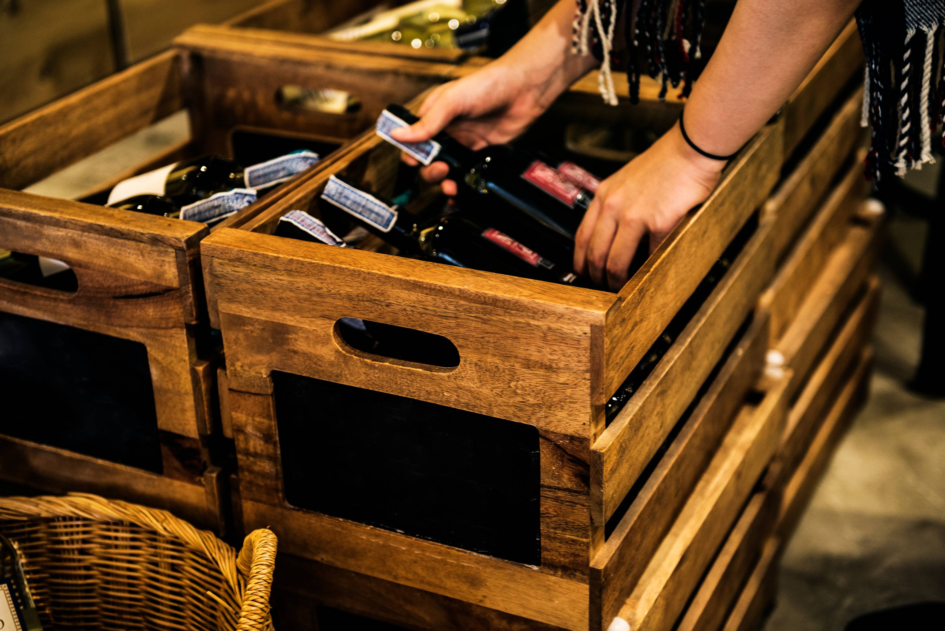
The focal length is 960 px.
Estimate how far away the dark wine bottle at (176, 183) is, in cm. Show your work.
Edges: (107, 203), (235, 162)
True size ≈ 17.0 cm
Size in pixels = sqrt((235 - 107)^2 + (203 - 162)^2) = 134 px
Distance = focal length * true size / size in pixels = 960 * 17.0 / 134 = 121.8 cm
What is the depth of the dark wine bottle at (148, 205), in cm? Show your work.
Edges: (108, 205), (178, 216)
True size ≈ 8.3 cm
Size in pixels = sqrt((178 - 108)^2 + (216 - 205)^2) = 71 px
Distance = focal length * true size / size in pixels = 960 * 8.3 / 71 = 112.2 cm
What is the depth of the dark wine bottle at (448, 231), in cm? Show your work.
Edges: (321, 197), (576, 281)
True size ≈ 29.0 cm
Size in pixels = sqrt((576 - 321)^2 + (281 - 197)^2) = 268 px
Distance = focal length * true size / size in pixels = 960 * 29.0 / 268 = 103.9 cm
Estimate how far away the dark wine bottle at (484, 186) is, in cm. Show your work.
Edges: (380, 117), (576, 227)
True size ≈ 26.3 cm
Size in pixels = sqrt((576 - 380)^2 + (227 - 117)^2) = 225 px
Distance = focal length * true size / size in pixels = 960 * 26.3 / 225 = 112.2 cm
